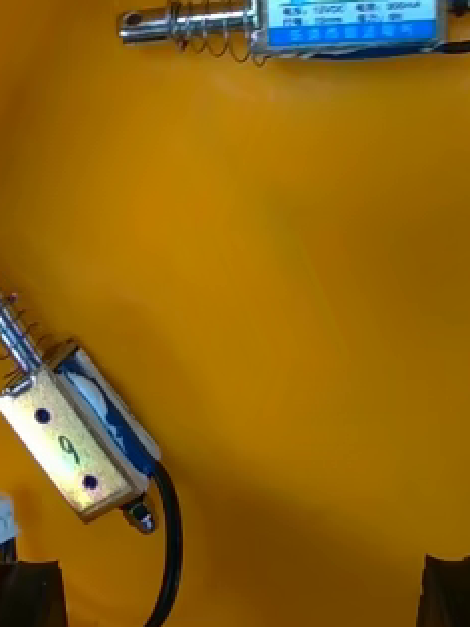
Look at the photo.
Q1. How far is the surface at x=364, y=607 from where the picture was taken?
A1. Roughly 16.8cm.

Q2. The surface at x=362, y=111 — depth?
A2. Roughly 13.4cm.

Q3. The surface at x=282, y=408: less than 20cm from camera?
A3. Yes.

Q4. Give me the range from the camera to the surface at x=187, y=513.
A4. Roughly 16.7cm.

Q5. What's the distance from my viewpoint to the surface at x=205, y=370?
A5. Roughly 15.6cm.

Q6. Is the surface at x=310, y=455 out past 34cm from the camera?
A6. No.

